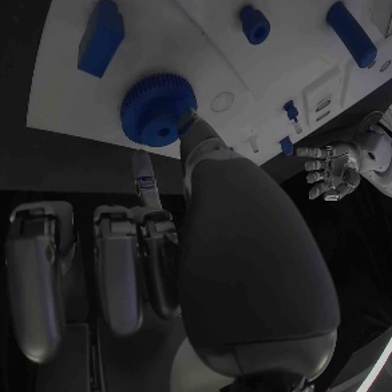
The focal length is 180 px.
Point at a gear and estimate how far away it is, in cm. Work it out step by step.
Pixel: (157, 109)
Edge pixels: (134, 142), (177, 75)
Span in the image = √((177 − 134)² + (142 − 75)²) = 80 px
Actual span ≈ 5.4 cm
Depth = focal length × actual span ÷ span in the image = 180 × 5.4 ÷ 80 = 12.2 cm
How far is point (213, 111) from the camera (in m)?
0.171
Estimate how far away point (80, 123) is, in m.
0.124
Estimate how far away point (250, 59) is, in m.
0.108
